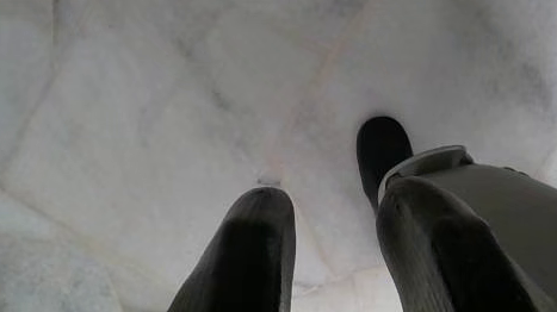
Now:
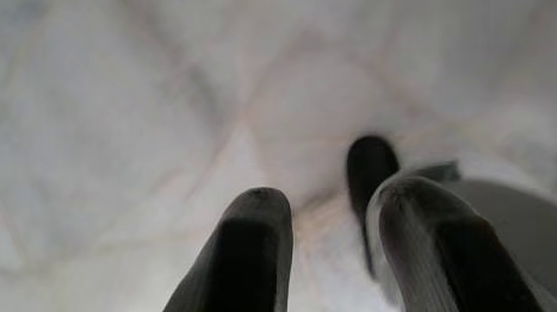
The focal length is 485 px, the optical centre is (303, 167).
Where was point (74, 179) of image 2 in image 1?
out of view
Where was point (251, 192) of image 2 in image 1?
on the gripper
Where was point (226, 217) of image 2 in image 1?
on the gripper
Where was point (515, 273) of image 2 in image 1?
on the gripper
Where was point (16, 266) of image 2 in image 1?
out of view
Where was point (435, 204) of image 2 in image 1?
on the gripper
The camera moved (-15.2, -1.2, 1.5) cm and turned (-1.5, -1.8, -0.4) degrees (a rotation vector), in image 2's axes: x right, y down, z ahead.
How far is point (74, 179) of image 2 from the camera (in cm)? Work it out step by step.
In image 1: out of view, so can't triangulate
Depth by eye ~ 70.0 cm
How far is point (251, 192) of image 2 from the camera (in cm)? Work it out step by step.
In image 1: it moves with the camera, so can't triangulate
Depth by eye ~ 9.6 cm
